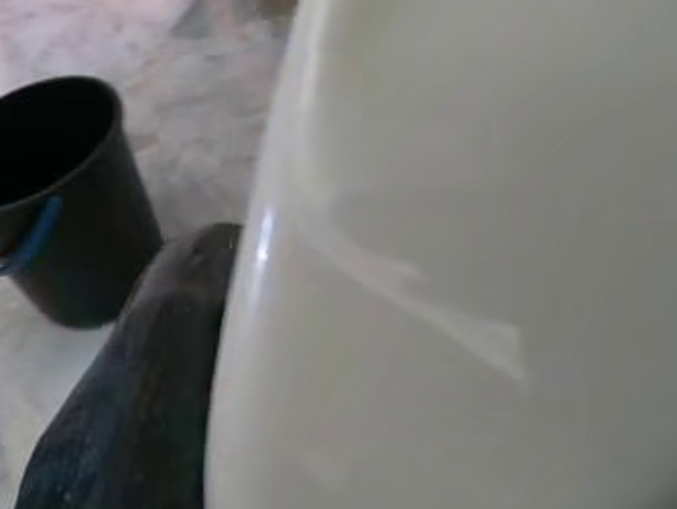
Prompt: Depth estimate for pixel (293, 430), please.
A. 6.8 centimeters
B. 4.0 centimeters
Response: A

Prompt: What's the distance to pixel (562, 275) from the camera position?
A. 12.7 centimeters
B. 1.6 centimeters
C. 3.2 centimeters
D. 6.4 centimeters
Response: D

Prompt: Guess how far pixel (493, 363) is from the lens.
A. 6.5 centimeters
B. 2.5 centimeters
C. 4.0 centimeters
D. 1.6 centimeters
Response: A

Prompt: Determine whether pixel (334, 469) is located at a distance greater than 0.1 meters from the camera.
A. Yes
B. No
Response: B

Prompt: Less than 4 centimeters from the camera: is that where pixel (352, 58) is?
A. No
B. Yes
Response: A

